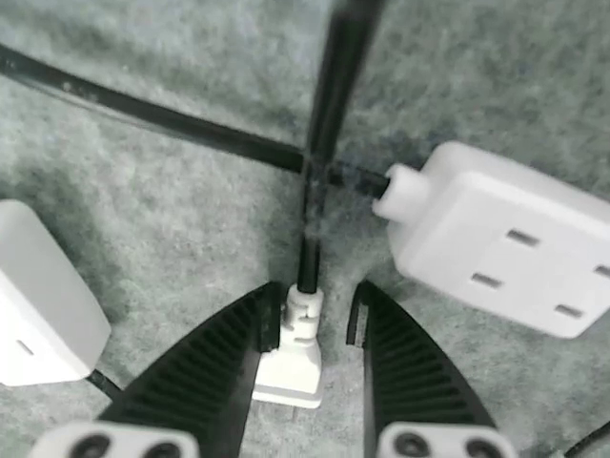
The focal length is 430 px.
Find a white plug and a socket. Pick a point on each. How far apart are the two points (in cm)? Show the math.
White plug: pixel (291, 367), depth: about 13.1 cm
Socket: pixel (505, 258), depth: about 9.2 cm
Difference across the image: about 5.8 cm
Depth difference = 13.1 - 9.2 = 3.9 cm
Straight-line distance = sqrt(difference across the image^2 + depth difference^2) = sqrt(5.8^2 + 3.9^2) = 7.0 cm
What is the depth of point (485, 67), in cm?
9.0
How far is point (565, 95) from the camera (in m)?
0.093
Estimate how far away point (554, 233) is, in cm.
8.7
